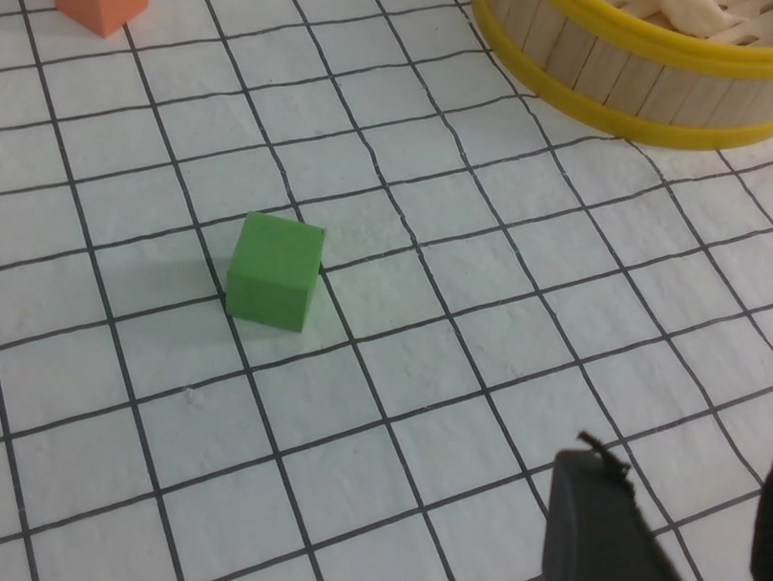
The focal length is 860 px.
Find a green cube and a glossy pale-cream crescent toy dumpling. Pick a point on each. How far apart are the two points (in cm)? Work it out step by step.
Green cube: at (278, 253), depth ≈ 36.7 cm
Glossy pale-cream crescent toy dumpling: at (689, 7), depth ≈ 48.4 cm
Offset across the image ≈ 26.3 cm
Depth offset = 48.4 − 36.7 = 11.7 cm
Straight-line distance = √(offset across the image² + depth offset²) = √(26.3² + 11.7²) = 28.8 cm
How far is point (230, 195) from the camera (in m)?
0.426
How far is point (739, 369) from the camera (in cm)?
41.5
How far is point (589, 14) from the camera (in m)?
0.445
